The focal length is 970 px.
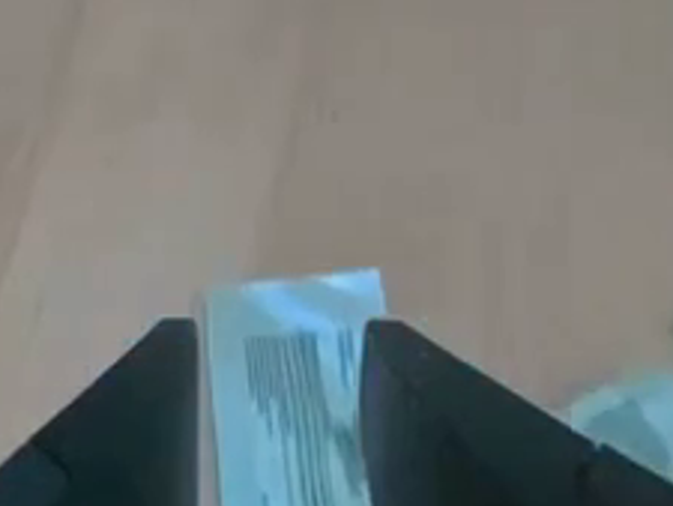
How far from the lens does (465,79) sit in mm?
225

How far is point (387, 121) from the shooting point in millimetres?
215

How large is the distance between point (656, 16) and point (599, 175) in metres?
0.05

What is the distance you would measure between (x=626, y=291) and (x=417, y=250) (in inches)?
1.77

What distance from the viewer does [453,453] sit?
8.1 cm

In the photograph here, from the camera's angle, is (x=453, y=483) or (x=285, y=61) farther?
(x=285, y=61)

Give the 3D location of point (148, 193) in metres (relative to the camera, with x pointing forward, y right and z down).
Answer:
(0.193, -0.038, -0.012)

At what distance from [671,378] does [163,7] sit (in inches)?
5.18

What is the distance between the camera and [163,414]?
79 mm

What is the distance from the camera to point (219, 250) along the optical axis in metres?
0.19

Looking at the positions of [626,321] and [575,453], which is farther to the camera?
[626,321]

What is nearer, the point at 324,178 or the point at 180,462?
the point at 180,462

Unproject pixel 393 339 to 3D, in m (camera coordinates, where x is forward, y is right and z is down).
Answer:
(0.102, 0.005, 0.009)

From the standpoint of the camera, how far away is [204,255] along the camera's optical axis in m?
0.19

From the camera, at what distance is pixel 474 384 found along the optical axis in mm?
91

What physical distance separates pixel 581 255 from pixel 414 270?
0.123ft

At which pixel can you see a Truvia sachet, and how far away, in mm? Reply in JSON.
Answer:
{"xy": [300, 438], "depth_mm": 179}

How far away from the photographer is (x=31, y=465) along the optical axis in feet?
0.22
